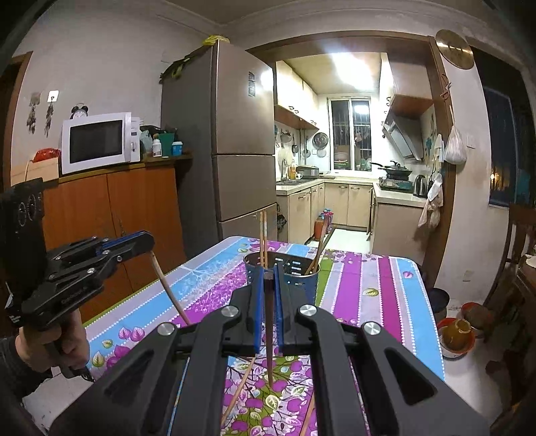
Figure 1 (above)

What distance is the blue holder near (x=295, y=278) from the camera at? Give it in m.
0.34 m

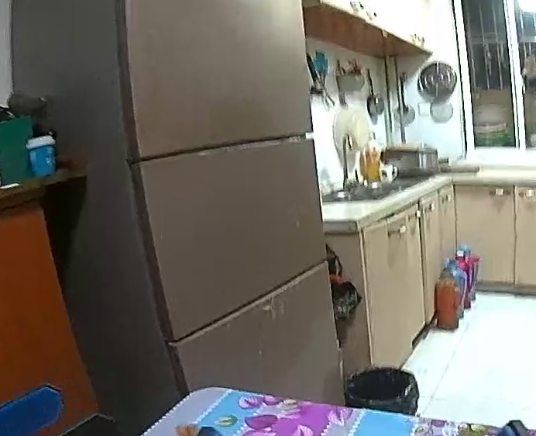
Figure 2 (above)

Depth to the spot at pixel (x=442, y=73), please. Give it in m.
3.11 m

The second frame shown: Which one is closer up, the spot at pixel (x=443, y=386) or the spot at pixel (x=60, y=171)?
The spot at pixel (x=60, y=171)

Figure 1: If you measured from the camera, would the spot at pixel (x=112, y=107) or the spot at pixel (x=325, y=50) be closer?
The spot at pixel (x=112, y=107)

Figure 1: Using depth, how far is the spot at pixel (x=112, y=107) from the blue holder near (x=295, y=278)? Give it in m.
1.38 m

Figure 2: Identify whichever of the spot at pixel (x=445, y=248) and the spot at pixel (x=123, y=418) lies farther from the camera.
The spot at pixel (x=445, y=248)

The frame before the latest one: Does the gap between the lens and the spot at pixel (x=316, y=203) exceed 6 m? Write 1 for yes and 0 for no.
0

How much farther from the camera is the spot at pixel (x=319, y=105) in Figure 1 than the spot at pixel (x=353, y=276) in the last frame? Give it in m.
1.42 m

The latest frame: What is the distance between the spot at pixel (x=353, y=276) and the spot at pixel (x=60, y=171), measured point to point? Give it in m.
1.15 m

